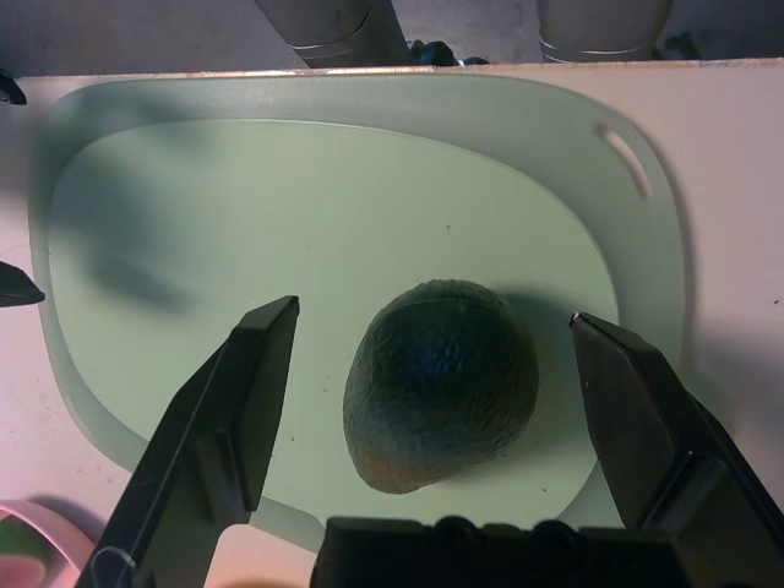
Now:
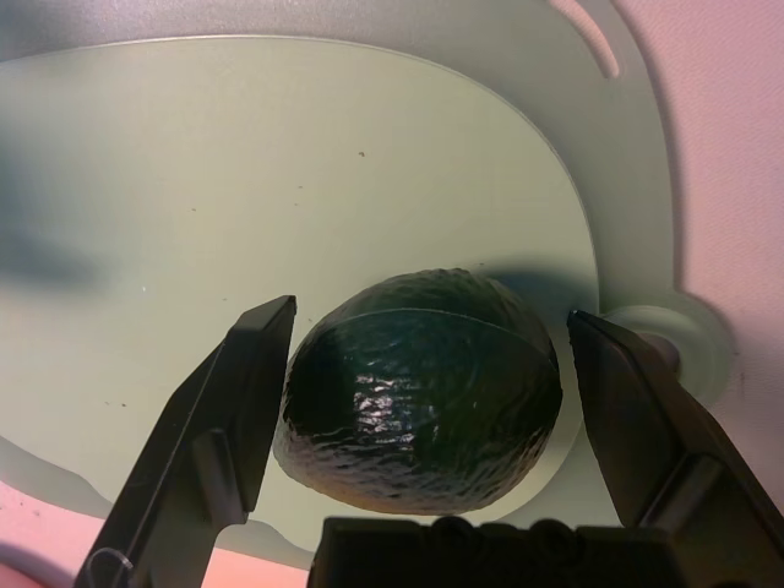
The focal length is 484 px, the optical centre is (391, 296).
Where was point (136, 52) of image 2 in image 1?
[265, 123]
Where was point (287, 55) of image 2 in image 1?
[383, 144]
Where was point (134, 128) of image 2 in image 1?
[250, 178]
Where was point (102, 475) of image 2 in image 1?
hidden
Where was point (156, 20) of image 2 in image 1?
[286, 103]
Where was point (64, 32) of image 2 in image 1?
[212, 102]
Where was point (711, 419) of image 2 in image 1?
on the gripper
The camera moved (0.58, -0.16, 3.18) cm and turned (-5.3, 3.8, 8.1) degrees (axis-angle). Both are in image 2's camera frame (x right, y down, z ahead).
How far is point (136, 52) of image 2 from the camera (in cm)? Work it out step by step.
In image 1: (265, 123)
Lens distortion: small
Corrected for the turn = (265, 123) rotated by (5.3, -3.8, -8.1) degrees = (197, 90)
Parallax in x = 197 - 136 = 61 px
Pixels from centre = 197 - 391 = -194 px
Depth = (focal length × move right - pixels from centre × move ahead) / parallax = (484 × 0.58 - (-194) × 3.18) / 61 = (280.72 - (-616.92)) / 61 = 897.64 / 61 = 14.7 cm
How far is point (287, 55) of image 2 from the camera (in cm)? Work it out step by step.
In image 1: (383, 144)
Lens distortion: small
Corrected for the turn = (383, 144) rotated by (5.3, -3.8, -8.1) degrees = (325, 98)
Parallax in y = 98 - 55 = 43 px
Pixels from centre = 98 - 296 = -198 px
Depth = (focal length × move down - pixels from centre × move ahead) / parallax = (484 × (-0.16) - (-198) × 3.18) / 43 = (-77.44 - (-629.64)) / 43 = 552.2 / 43 = 12.8 cm
